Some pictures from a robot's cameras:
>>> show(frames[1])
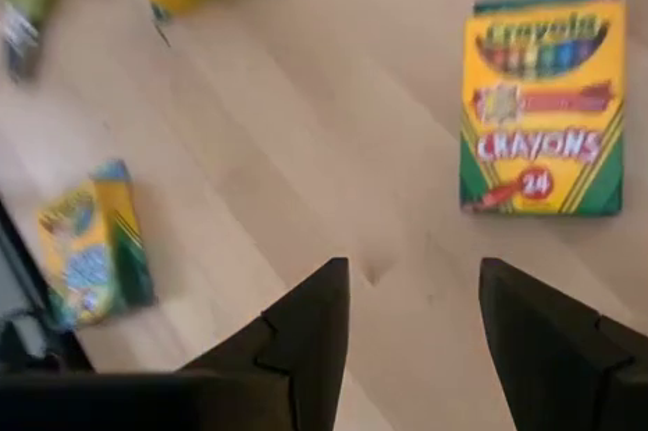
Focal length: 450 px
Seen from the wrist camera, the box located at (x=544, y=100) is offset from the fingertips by 6.6 centimetres to the right.
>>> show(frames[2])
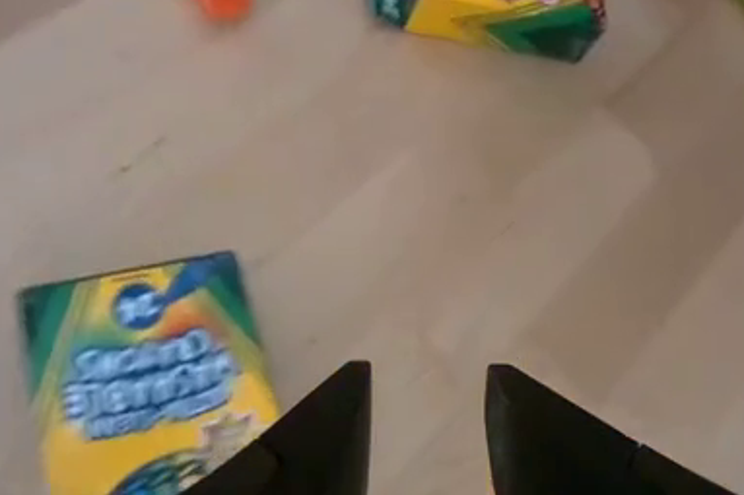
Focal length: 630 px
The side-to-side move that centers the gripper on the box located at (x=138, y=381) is 8.3 centimetres to the left.
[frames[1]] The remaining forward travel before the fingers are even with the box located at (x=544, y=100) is 11.6 centimetres.
